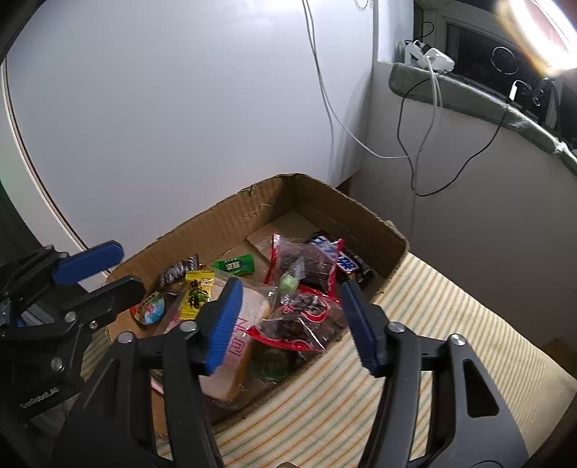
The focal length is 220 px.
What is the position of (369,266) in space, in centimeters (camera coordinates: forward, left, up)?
(23.5, -8.9, -4.3)

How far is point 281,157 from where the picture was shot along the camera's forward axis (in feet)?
1.193

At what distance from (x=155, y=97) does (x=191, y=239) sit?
0.525 feet

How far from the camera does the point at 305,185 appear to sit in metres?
0.265

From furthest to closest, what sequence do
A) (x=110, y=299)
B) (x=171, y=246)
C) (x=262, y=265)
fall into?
(x=262, y=265) → (x=171, y=246) → (x=110, y=299)

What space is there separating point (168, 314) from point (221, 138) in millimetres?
215

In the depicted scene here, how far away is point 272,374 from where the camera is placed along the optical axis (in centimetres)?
15.7

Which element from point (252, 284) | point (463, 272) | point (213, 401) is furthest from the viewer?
point (463, 272)

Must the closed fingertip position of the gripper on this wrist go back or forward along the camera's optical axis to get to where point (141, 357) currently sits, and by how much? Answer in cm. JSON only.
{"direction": "back", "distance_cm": 7.2}

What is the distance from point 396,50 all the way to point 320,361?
70.5cm

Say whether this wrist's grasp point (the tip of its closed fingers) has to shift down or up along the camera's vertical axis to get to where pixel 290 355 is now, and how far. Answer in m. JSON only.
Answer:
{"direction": "down", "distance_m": 0.066}

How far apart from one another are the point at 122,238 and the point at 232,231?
0.470ft

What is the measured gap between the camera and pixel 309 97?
33.1cm

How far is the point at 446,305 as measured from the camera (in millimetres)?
191

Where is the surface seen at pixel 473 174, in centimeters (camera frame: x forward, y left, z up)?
(36.0, -41.1, 11.7)

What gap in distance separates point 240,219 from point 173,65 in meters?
0.195

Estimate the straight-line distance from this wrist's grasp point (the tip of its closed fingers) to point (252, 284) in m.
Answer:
0.062

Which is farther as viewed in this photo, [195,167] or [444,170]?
[444,170]

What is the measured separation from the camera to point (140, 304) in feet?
0.614

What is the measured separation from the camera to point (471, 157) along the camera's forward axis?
0.339 meters

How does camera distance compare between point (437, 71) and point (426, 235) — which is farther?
point (426, 235)

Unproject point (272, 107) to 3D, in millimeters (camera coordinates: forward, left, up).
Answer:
(292, 24, 175)

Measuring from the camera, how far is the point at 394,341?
67 millimetres

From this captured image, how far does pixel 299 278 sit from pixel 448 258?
551 mm

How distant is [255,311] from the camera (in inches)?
6.42

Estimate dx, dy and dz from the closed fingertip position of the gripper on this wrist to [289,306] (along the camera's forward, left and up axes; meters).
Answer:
(0.024, 0.001, -0.020)
